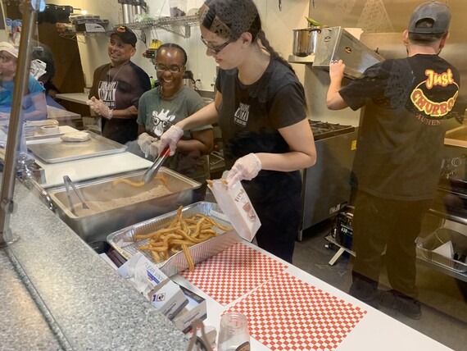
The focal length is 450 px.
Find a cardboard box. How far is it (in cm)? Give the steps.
Position in the image: (154, 284)
Edges: (127, 261), (180, 309)
Size in pixels = √((180 − 127)² + (309 − 261)²) = 72 px
Actual size ≈ 18.5 cm
Depth = focal length × actual size ÷ size in pixels = 450 × 18.5 ÷ 72 = 115.6 cm
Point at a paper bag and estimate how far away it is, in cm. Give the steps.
Position in the image: (237, 207)
Edges: (216, 180), (255, 234)
Size in pixels = √((255 − 216)² + (234 − 180)²) = 67 px
Actual size ≈ 20.5 cm
Depth = focal length × actual size ÷ size in pixels = 450 × 20.5 ÷ 67 = 137.7 cm
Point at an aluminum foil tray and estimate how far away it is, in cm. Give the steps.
Position in the image: (178, 257)
Edges: (111, 244), (235, 231)
Size in pixels = √((235 − 111)² + (244 − 231)²) = 125 px
Actual size ≈ 40.3 cm
Depth = focal length × actual size ÷ size in pixels = 450 × 40.3 ÷ 125 = 145.1 cm
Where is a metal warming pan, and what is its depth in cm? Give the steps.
Position in the image: (120, 211)
Edges: (57, 213), (200, 185)
Size in pixels = √((200 − 57)² + (213 − 185)²) = 146 px
Actual size ≈ 52.0 cm
Depth = focal length × actual size ÷ size in pixels = 450 × 52.0 ÷ 146 = 160.3 cm
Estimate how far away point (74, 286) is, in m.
1.070
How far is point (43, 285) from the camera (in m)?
1.085
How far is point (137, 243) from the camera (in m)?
1.468
